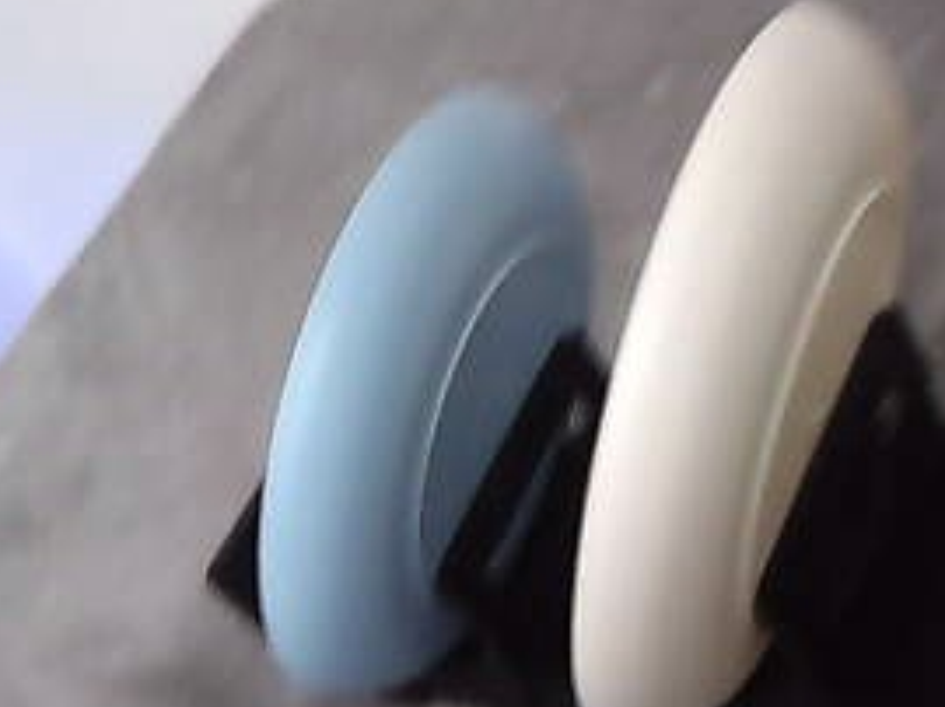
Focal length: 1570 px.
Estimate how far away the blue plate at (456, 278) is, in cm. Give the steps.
Real size ~ 18.3 cm
Edges: (298, 685), (528, 110)
Size in the image = sqrt((528 - 298)**2 + (685 - 110)**2) = 619 px
Depth = focal length * real size / size in the image = 1570 * 18.3 / 619 = 46.4 cm
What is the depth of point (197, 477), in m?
0.760
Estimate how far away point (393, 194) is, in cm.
41.5
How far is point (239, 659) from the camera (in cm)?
65.4
